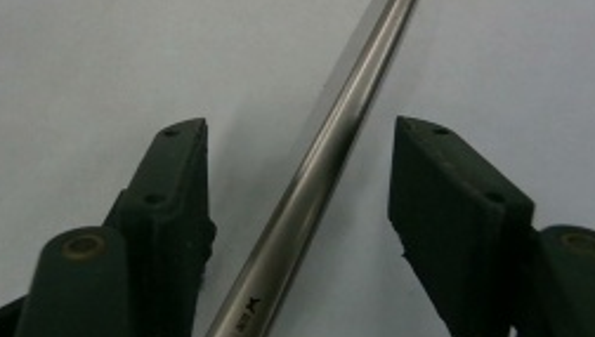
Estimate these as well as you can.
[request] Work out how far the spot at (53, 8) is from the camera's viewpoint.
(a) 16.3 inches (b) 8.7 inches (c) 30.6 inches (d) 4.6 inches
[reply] (d)
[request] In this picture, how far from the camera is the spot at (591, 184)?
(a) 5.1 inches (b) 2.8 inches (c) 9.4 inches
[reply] (a)
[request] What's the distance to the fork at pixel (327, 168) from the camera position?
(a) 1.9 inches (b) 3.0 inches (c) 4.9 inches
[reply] (c)
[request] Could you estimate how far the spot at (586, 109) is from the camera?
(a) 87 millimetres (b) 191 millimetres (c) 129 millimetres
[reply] (c)
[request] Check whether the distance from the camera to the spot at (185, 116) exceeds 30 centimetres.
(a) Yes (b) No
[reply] (b)
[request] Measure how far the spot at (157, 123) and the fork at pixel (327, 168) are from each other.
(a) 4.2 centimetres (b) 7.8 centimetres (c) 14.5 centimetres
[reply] (a)
